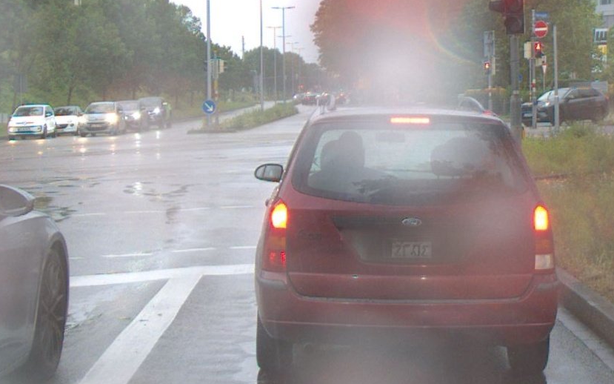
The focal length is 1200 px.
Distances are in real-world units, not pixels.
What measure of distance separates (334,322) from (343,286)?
180mm

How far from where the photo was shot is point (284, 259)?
20.4 feet

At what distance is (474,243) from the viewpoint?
6078 millimetres

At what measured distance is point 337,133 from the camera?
6166 millimetres

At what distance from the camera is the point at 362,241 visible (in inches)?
240

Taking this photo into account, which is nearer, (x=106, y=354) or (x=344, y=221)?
(x=344, y=221)

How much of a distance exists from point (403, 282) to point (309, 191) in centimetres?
65

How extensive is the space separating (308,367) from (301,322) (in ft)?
0.76

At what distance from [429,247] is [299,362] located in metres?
0.86

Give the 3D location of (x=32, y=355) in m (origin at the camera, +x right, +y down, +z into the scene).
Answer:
(-1.36, 0.76, 6.05)

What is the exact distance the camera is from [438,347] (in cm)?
610

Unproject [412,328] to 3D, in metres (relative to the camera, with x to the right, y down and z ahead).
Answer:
(0.53, 0.65, 6.04)

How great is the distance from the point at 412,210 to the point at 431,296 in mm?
423

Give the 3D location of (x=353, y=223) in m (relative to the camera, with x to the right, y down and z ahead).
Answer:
(0.24, 0.15, 6.08)

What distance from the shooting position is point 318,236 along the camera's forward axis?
6.14m

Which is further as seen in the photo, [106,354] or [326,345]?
[106,354]

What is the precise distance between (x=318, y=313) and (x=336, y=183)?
64 centimetres

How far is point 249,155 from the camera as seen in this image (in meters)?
6.08

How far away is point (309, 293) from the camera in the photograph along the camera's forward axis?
20.1 ft

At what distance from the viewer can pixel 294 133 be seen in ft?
20.2

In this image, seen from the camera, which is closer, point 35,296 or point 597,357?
point 35,296
